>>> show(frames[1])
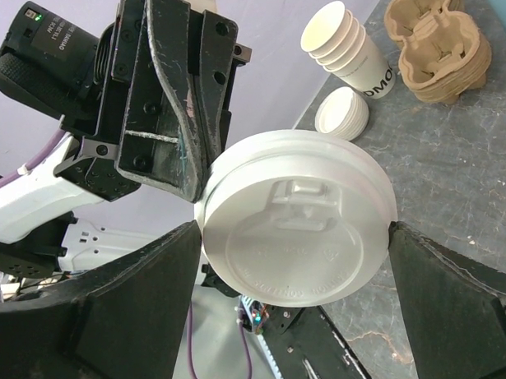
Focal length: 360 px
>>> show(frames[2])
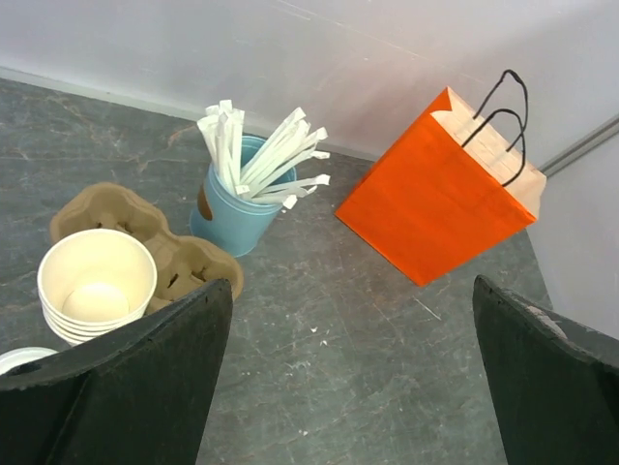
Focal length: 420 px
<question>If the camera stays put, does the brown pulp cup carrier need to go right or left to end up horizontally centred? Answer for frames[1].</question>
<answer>left</answer>
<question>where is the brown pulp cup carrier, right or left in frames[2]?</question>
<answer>left</answer>
